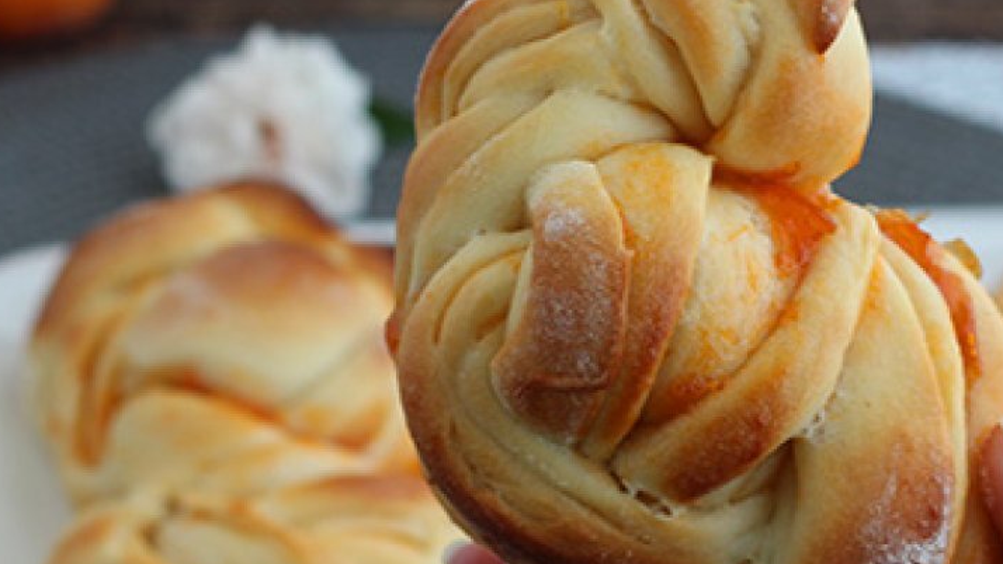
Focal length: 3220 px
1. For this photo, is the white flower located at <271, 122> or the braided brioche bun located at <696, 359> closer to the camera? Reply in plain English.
It's the braided brioche bun.
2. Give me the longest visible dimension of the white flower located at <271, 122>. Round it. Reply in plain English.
Probably 6 cm.
